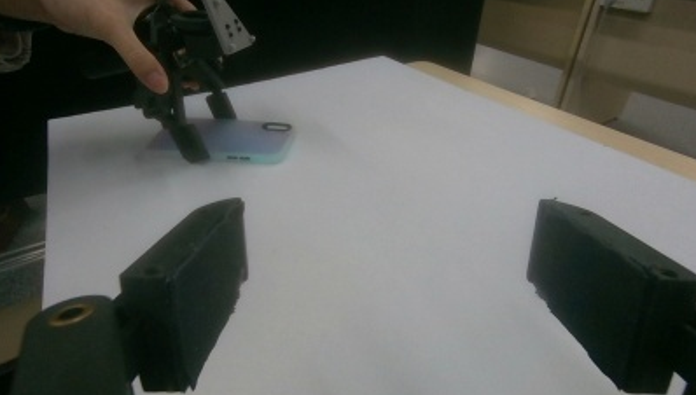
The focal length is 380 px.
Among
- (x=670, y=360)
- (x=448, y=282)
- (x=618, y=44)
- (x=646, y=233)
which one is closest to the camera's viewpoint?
(x=670, y=360)

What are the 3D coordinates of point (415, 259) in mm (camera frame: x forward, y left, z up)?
(268, -48, -44)

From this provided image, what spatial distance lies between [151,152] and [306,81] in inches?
9.80

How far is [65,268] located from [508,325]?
0.29 m

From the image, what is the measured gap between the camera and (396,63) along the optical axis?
0.61 meters

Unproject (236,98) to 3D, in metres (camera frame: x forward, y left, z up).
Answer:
(0.503, 0.147, 0.131)

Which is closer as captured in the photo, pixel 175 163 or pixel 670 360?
pixel 670 360

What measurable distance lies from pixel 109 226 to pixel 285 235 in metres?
0.14

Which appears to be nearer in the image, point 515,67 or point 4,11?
point 4,11

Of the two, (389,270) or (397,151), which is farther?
(397,151)

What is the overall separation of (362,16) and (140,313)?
1486 millimetres

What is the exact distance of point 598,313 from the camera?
0.08m

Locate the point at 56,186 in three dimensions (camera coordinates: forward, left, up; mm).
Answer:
(344, 263, 10)

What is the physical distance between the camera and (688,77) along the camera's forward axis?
1.27 metres

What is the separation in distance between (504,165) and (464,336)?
207 mm

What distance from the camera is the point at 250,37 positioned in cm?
36.2

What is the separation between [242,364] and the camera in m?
0.21

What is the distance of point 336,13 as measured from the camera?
1322 mm

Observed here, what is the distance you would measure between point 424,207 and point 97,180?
0.976 feet

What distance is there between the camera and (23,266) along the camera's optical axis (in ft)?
3.76

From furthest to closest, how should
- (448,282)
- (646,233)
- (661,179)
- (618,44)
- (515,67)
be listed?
(515,67), (618,44), (661,179), (646,233), (448,282)

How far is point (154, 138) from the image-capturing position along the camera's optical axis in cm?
41.5

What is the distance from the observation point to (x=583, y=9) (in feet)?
4.76
